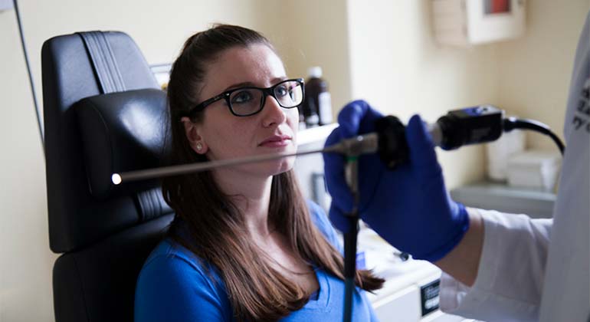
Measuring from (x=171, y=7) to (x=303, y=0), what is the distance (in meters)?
0.56

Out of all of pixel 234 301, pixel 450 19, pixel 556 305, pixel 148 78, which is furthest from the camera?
pixel 450 19

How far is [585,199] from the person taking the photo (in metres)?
0.83

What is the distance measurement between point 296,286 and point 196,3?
1131mm

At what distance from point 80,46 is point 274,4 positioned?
44.4 inches

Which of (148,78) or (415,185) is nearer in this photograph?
(415,185)

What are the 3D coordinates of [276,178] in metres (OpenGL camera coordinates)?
(-0.05, -0.04, -1.54)

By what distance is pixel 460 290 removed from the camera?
103 centimetres

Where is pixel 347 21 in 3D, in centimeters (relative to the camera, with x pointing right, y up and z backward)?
(19, 51, -220)

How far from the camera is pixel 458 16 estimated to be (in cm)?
236

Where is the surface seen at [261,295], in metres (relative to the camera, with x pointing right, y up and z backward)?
(-0.07, -0.28, -1.25)

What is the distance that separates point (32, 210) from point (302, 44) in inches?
46.5

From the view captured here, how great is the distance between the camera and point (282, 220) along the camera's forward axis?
60.6 inches

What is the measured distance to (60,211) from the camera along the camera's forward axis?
4.03 feet

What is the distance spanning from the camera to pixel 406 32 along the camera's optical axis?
239cm

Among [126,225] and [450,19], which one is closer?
[126,225]

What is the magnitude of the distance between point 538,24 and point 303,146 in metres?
1.23

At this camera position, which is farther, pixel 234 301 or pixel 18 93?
pixel 18 93

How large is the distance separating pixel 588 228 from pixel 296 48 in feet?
5.56

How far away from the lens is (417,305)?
181cm

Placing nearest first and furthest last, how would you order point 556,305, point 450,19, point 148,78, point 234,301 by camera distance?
point 556,305 → point 234,301 → point 148,78 → point 450,19

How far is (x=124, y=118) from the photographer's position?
126 cm

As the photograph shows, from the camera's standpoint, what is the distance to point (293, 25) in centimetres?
237
